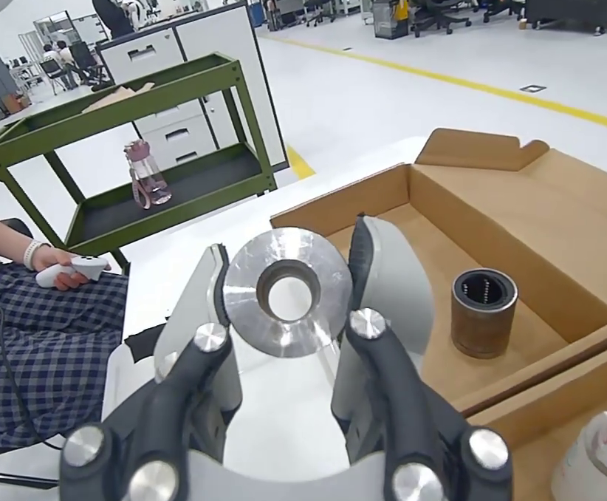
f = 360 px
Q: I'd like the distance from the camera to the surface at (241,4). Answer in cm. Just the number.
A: 169.0
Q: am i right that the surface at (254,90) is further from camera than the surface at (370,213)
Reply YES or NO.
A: YES
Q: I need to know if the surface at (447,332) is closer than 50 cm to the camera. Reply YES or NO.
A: YES
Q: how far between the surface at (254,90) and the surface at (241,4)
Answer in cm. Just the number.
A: 40.4
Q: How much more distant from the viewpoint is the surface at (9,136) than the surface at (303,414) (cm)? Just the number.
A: 58.5
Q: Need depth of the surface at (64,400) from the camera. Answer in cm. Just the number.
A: 54.5
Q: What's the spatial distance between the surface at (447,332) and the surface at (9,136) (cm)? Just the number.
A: 117.5
